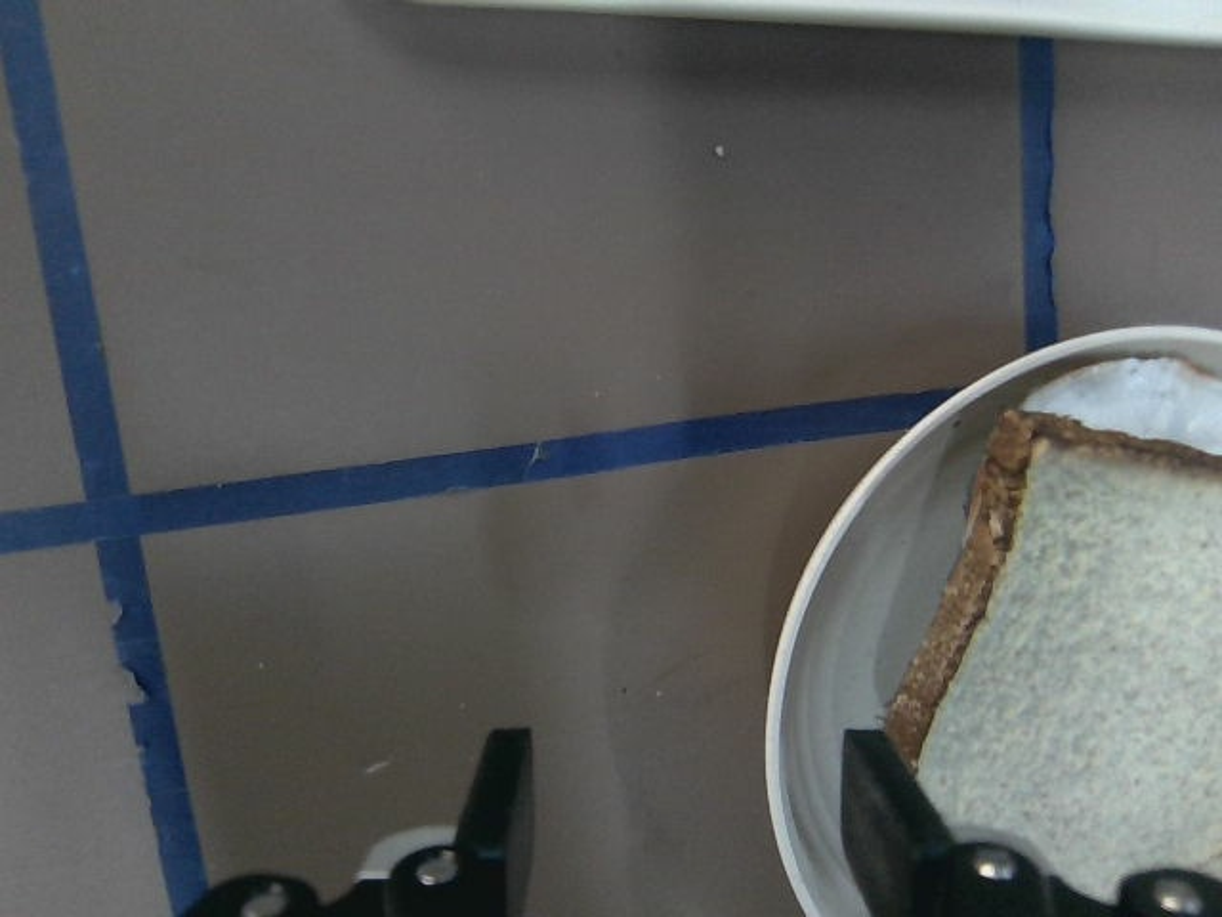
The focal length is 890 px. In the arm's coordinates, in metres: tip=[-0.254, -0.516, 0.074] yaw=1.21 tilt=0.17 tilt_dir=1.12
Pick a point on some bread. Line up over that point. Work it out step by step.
Bread: pixel (1054, 717)
Spot straight below the gripper: (617, 644)
Gap right in the picture ≈ 0.100 m
Gap up in the picture ≈ -0.013 m
Picture right, in the arm's axes = (cos(yaw), sin(yaw)) = (cos(1.21), sin(1.21)) = (0.353, 0.936)
Picture up, in the arm's axes = (-sin(yaw), cos(yaw)) = (-0.936, 0.353)
Move = gap right × picture right + gap up × picture up = 0.100 × (0.353, 0.936) + (-0.013) × (-0.936, 0.353) = (0.047, 0.089) m
Goal = tip + move = (-0.254, -0.516) + (0.047, 0.089) = (-0.207, -0.427) m
Length of the move = √(0.047² + 0.089²) = 0.101 m
Lined up before the move (within 0.02 m)? 0.101 ≥ 0.02, so no
